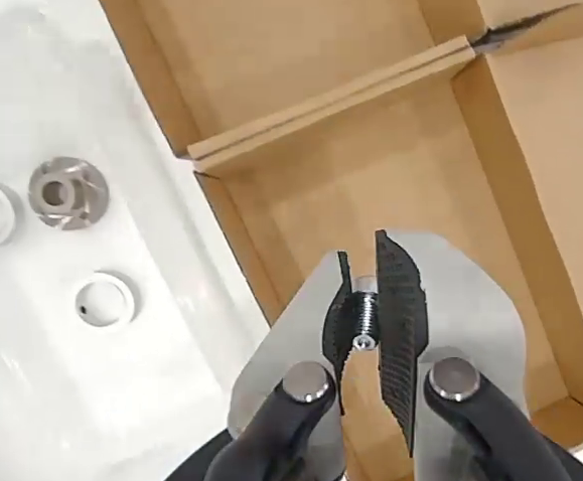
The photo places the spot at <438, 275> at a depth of 10 centimeters.
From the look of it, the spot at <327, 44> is 39 centimeters from the camera.
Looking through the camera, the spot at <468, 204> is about 40 centimeters away.
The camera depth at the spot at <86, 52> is 41 centimeters.
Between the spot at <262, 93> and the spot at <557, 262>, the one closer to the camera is the spot at <557, 262>.
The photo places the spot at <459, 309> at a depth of 10 centimeters.
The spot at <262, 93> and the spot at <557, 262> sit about 26 centimeters from each other.
